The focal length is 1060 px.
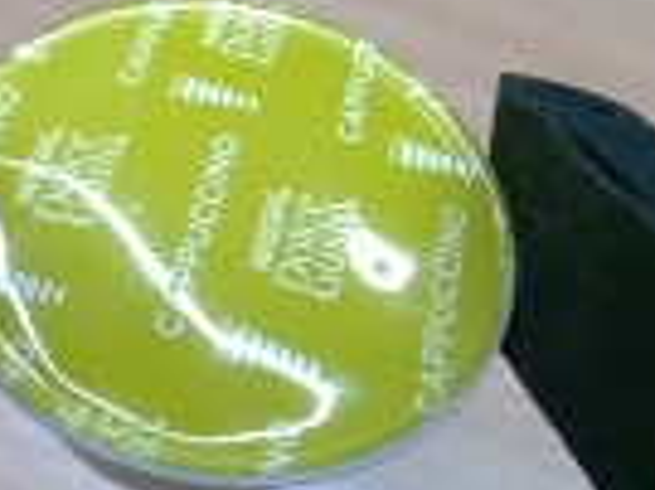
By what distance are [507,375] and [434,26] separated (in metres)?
0.094

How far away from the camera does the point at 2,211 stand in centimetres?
8.8

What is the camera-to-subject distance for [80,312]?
85 mm

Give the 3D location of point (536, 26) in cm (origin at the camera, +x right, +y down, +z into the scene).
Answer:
(5.0, -5.4, 26.8)

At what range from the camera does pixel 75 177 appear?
0.090 meters

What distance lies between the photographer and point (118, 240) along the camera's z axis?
0.088 metres

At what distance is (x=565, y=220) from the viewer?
0.305 feet

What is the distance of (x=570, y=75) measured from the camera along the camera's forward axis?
0.260 meters

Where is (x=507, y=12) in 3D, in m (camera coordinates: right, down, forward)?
(0.044, -0.058, 0.270)

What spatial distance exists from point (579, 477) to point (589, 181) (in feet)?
0.400

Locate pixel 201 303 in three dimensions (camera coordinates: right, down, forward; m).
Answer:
(-0.010, 0.005, 0.087)

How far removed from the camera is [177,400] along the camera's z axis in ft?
0.273

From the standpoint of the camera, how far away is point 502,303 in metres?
0.093

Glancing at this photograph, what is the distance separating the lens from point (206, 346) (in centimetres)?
8.5

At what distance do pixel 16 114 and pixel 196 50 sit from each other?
0.018 metres

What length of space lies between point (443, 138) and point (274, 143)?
1.6 cm
